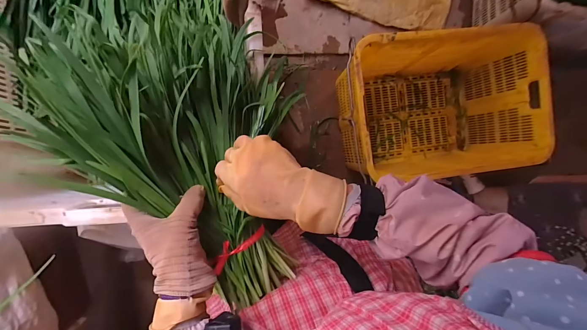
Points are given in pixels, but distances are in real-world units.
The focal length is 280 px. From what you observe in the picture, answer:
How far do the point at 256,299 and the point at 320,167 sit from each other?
84.9 centimetres

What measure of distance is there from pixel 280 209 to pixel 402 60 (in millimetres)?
1018

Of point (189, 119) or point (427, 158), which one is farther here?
point (427, 158)

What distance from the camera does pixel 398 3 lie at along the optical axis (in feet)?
4.250

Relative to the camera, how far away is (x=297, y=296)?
0.364 metres

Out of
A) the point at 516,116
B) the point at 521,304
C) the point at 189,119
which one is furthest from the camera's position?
the point at 516,116

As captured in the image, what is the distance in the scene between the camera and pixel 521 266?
249mm

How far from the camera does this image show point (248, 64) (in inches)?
17.62

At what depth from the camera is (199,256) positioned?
32.6 cm

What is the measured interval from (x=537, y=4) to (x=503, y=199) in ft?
2.271

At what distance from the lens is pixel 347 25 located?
126.9 cm

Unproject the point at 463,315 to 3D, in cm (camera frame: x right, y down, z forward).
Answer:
(12.1, 10.7, 20.2)

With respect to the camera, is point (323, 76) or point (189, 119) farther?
point (323, 76)

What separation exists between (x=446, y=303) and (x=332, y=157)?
39.36 inches

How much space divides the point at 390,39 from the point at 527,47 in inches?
22.64

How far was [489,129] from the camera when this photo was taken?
3.986 ft

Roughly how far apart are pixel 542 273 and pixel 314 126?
1.042 meters

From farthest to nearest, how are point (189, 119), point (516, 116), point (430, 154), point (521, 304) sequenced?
point (430, 154)
point (516, 116)
point (189, 119)
point (521, 304)

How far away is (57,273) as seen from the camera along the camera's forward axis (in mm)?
742

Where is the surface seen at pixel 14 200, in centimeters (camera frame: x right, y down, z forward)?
(-44.3, 5.7, 45.1)

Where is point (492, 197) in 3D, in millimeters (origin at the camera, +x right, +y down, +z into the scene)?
(748, 123, 1068)

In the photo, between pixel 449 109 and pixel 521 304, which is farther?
pixel 449 109

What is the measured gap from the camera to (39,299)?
0.532m
